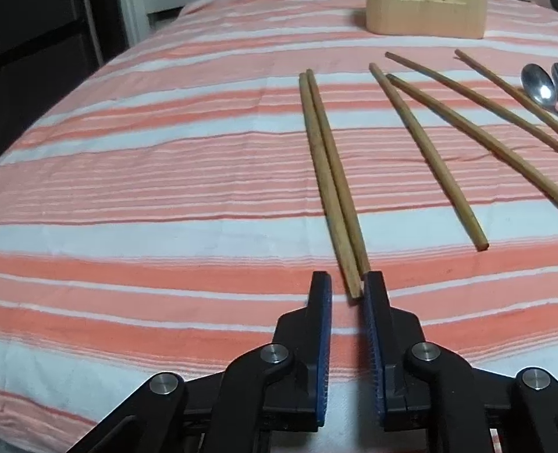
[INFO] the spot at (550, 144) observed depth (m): 0.16
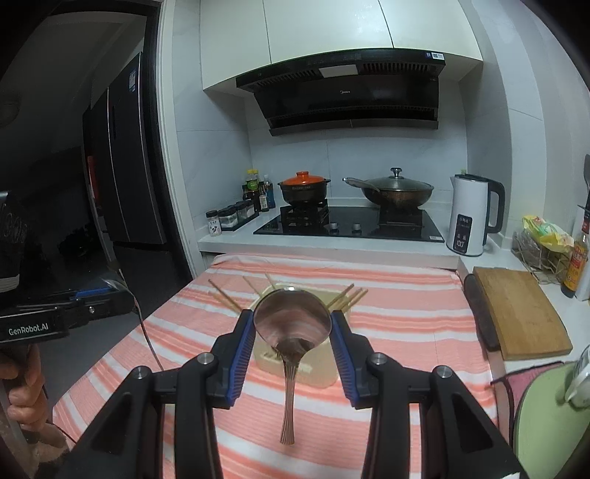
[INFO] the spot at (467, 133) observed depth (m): 0.71
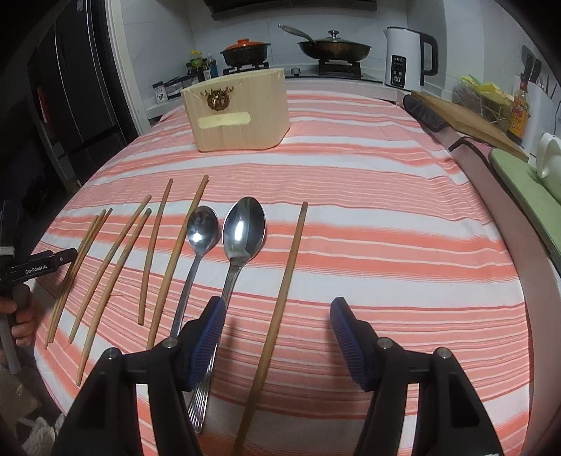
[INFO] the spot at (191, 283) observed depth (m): 0.16
